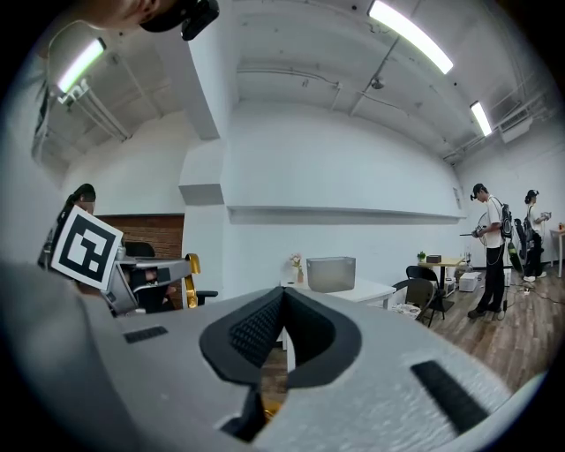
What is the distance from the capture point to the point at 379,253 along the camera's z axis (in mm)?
1437

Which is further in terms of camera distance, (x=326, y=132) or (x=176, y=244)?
(x=326, y=132)

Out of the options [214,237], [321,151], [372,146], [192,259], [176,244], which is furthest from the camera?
[372,146]

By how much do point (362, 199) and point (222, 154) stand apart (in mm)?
1529

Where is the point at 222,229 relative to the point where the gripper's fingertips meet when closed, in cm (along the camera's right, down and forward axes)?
(-53.4, 2.3, 99.3)

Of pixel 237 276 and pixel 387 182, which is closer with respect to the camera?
pixel 237 276

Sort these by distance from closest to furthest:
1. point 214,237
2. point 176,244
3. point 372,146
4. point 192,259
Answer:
point 192,259 → point 214,237 → point 176,244 → point 372,146

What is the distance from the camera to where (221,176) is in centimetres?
104.8

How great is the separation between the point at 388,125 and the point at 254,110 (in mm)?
2377

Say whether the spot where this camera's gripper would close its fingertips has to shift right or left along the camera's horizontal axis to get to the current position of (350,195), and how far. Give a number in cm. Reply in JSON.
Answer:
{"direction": "right", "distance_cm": 74.3}

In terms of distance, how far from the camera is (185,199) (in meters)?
1.09

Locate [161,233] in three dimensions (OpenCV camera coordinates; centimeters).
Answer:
(-138.7, 13.9, 118.6)

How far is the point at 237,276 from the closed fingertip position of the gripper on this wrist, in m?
1.28

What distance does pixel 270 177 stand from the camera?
1.29 metres

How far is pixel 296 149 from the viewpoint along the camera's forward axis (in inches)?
55.03

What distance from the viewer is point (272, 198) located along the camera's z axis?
4.080 ft

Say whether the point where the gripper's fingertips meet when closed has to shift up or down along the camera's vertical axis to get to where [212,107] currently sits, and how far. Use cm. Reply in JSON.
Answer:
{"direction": "up", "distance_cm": 101.4}

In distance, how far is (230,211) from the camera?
1312mm

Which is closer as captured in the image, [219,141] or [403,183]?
[219,141]

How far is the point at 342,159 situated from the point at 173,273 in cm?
176.7

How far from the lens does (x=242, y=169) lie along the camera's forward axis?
4.163ft

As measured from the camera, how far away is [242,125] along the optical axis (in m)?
1.40

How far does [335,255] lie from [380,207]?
81.7 cm

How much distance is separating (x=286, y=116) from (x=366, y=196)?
4.792 feet

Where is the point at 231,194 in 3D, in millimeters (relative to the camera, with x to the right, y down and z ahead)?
(-496, -254, 1204)

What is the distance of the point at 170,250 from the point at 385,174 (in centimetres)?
281.6

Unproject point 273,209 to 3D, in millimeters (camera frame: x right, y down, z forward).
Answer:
(-109, -120, 1360)
